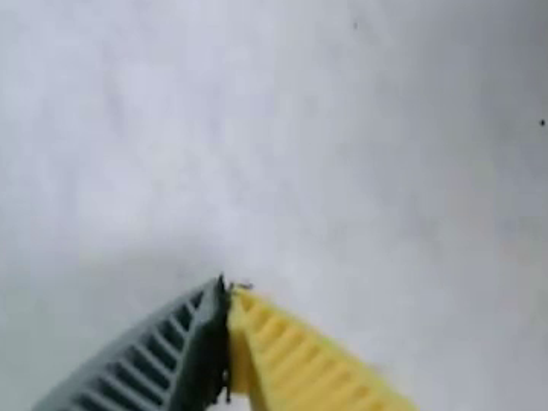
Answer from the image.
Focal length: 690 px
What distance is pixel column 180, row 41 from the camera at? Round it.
Around 15 cm
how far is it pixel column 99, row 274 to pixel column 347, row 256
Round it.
Around 5 cm
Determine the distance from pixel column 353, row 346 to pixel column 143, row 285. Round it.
Around 5 cm
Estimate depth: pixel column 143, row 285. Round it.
Around 14 cm
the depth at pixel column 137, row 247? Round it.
Around 14 cm
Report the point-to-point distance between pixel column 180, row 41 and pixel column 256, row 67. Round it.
Around 2 cm
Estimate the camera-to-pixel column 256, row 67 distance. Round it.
Around 15 cm
